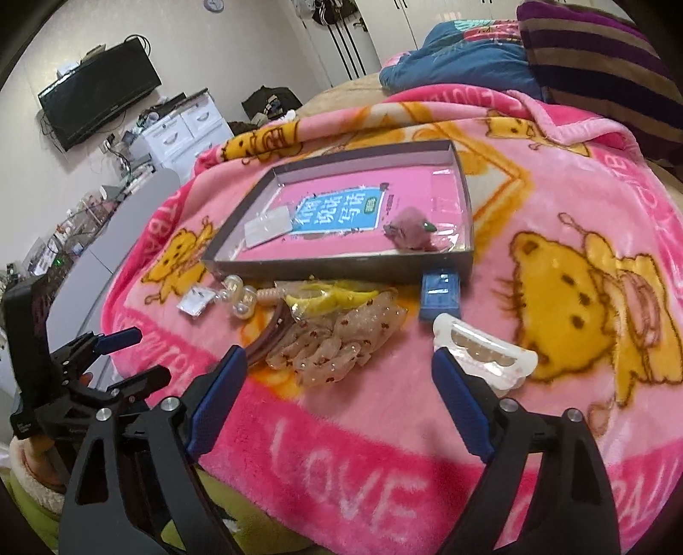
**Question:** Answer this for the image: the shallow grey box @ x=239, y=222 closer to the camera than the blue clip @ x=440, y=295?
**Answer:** No

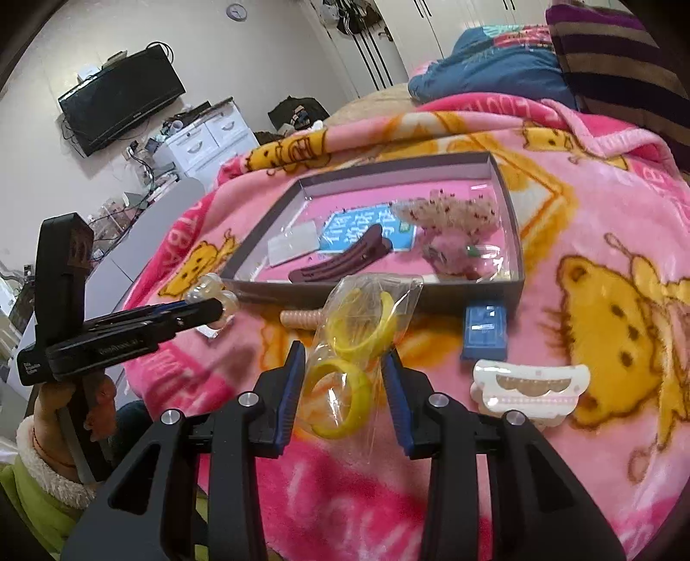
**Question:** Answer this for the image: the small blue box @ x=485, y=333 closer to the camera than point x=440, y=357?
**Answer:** Yes

